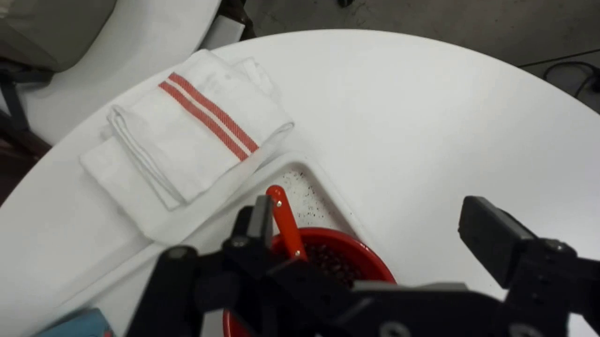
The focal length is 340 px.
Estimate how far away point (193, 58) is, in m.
0.392
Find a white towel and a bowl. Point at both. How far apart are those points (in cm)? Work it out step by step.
White towel: pixel (205, 127), depth ≈ 35.8 cm
Bowl: pixel (340, 242), depth ≈ 32.9 cm
Gap across the image ≈ 17.9 cm
Depth gap = 35.8 - 32.9 = 2.9 cm
Distance = √(gap across the image² + depth gap²) = √(17.9² + 2.9²) = 18.1 cm
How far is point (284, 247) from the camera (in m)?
0.329
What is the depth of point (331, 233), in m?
0.324
